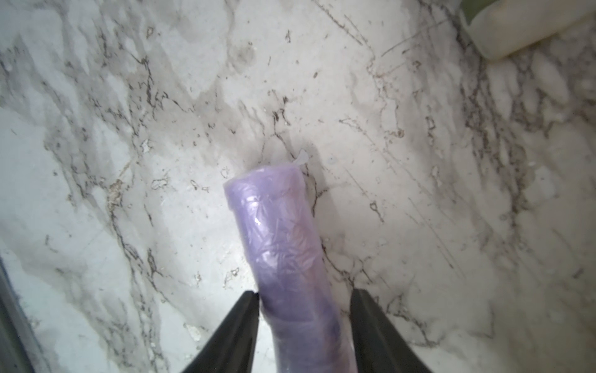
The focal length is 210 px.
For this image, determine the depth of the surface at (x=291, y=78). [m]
0.115 meters, roughly.

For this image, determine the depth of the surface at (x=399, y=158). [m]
0.109 meters, roughly.

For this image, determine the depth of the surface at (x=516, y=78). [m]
0.101 meters, roughly.

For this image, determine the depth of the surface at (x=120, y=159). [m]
0.131 meters, roughly.

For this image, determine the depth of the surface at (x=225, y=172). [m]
0.122 meters, roughly.

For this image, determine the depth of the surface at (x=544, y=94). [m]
0.099 meters, roughly.

